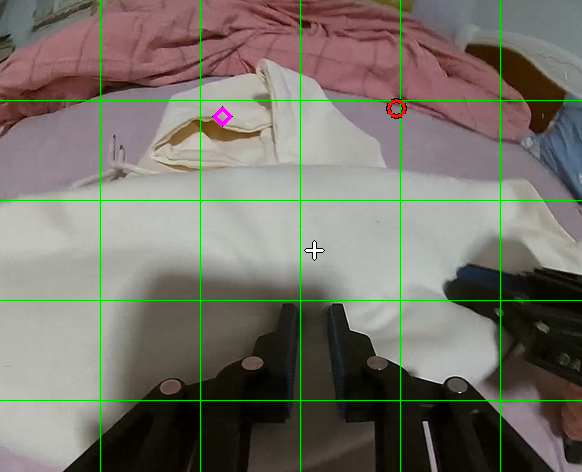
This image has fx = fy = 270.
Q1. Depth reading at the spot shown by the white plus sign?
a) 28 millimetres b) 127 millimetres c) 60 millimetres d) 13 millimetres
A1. b

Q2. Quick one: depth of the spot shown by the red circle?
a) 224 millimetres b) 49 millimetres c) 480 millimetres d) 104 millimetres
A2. c

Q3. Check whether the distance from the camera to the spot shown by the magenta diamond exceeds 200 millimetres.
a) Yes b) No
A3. a

